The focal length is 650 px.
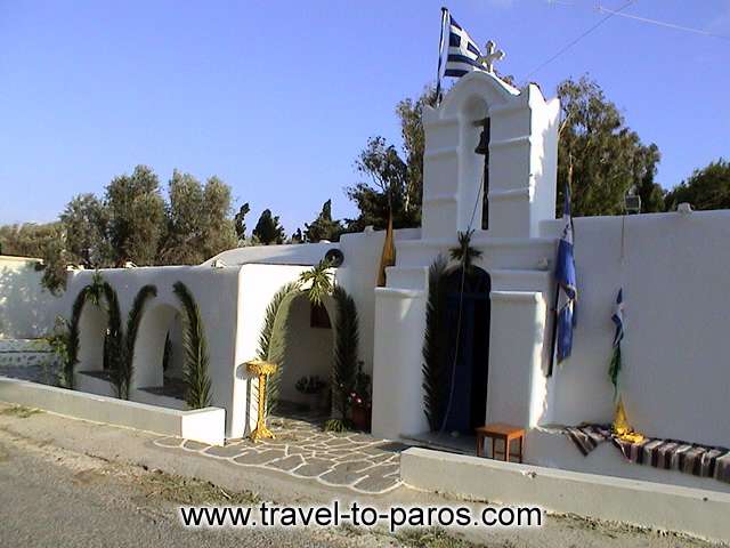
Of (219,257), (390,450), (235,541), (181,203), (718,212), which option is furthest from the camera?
(181,203)

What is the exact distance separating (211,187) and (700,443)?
2259 cm

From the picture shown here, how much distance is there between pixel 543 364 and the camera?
9336mm

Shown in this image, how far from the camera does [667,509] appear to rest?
17.3 ft

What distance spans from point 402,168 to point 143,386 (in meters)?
17.3

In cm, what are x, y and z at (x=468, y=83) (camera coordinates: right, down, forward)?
(171, -315, 1073)

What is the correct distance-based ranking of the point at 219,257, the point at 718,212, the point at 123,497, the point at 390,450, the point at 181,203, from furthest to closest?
1. the point at 181,203
2. the point at 219,257
3. the point at 390,450
4. the point at 718,212
5. the point at 123,497

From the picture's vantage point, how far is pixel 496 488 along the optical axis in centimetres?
611

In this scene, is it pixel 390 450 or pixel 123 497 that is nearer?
pixel 123 497

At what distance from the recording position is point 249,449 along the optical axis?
9352 mm

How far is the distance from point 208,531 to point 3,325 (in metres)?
26.8

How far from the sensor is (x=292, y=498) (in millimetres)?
6457

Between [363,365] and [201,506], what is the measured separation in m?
6.38

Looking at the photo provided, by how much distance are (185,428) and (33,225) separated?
124ft

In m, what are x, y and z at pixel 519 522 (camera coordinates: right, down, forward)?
(1.34, 2.16, 5.62)

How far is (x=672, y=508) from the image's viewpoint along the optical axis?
207 inches

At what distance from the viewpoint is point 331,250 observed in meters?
13.2

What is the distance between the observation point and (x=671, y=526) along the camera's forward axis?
527 cm

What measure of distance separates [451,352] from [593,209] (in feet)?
50.4

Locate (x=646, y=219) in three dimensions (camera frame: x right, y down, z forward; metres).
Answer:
(3.90, -0.75, 8.96)

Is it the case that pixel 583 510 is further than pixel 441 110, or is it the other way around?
pixel 441 110

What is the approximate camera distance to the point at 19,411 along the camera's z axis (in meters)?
10.7

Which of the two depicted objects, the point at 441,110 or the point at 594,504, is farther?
the point at 441,110
